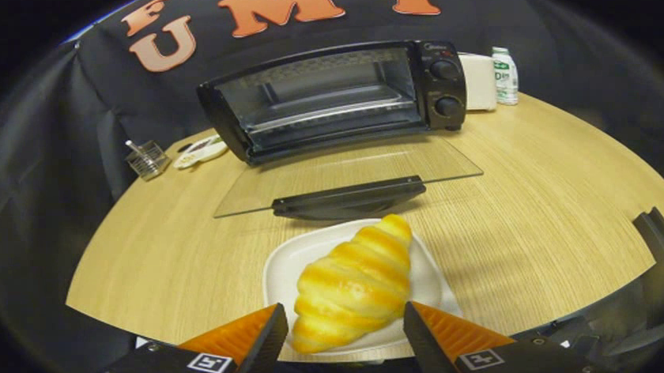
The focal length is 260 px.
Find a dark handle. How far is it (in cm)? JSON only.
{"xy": [348, 198], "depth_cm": 23.7}
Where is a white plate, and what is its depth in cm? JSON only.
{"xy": [289, 264], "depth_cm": 23.6}
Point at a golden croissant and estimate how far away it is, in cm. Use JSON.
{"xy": [353, 286], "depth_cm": 15.3}
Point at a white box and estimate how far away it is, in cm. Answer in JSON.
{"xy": [480, 81], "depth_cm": 36.1}
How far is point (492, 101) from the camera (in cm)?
39.1
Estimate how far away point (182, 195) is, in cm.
41.2
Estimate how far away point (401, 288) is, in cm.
16.6
